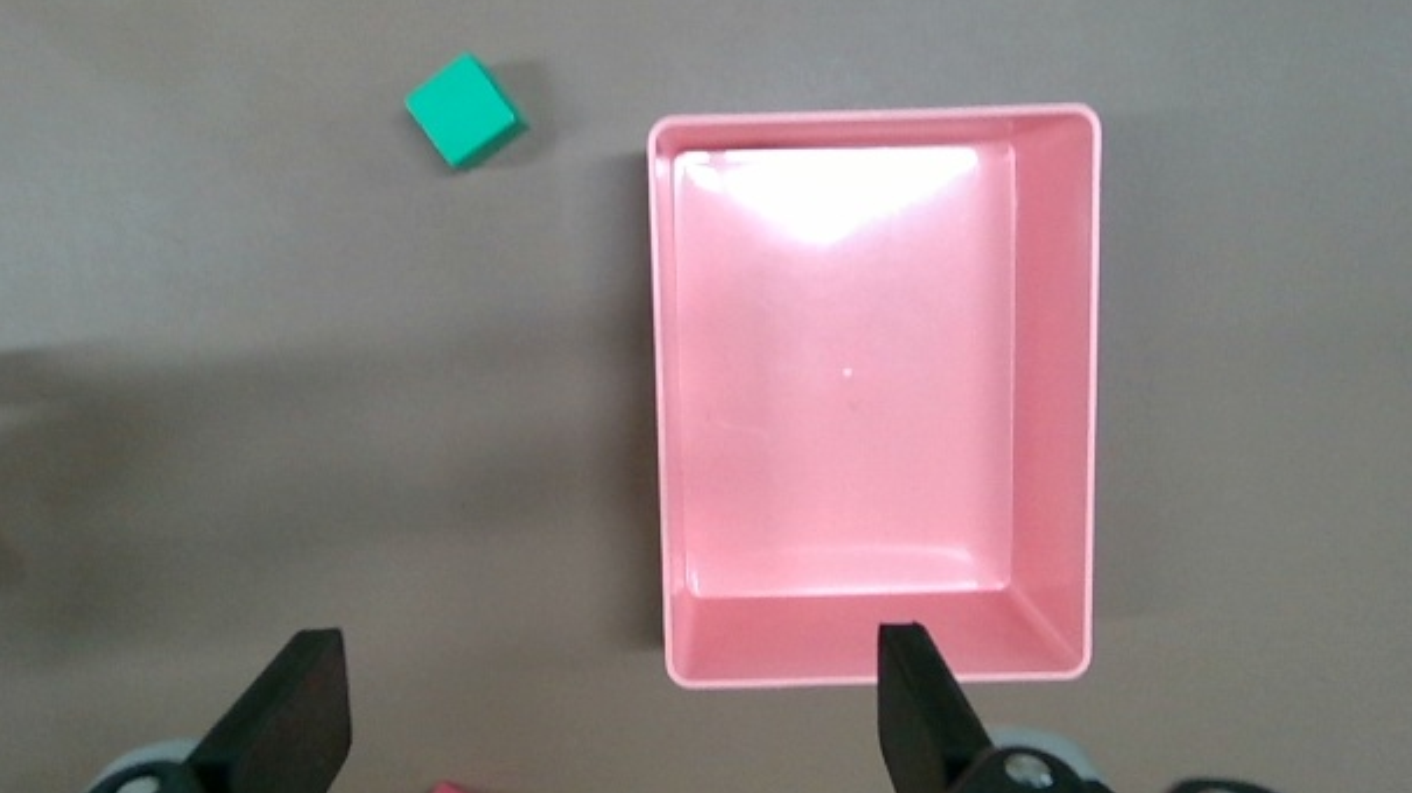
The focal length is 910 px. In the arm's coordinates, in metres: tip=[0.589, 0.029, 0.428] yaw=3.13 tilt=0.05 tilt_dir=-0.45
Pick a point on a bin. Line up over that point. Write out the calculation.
Bin: pixel (881, 122)
Where the gripper would land: (682, 339)
Error right in the picture ≈ 0.116 m
Error up in the picture ≈ 0.131 m
Picture right, in the arm's axes = (cos(yaw), sin(yaw)) = (cos(3.13), sin(3.13)) = (-1.000, 0.012)
Picture up, in the arm's axes = (-sin(yaw), cos(yaw)) = (-0.012, -1.000)
Move = error right · picture right + error up · picture up = 0.116 · (-1.000, 0.012) + 0.131 · (-0.012, -1.000) = (-0.118, -0.130) m
Target = tip + move = (0.589, 0.029) + (-0.118, -0.130) = (0.471, -0.101) m
Distance to move = √((-0.118)² + (-0.130)²) = 0.176 m
Lined up before moving (within 0.02 m)? 0.176 ≥ 0.02, so no
